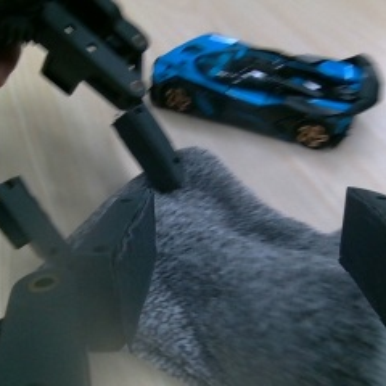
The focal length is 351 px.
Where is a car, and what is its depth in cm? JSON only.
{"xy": [264, 76], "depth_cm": 21.9}
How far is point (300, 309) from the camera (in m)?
0.096
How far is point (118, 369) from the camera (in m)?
0.136
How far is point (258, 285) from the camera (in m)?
0.106
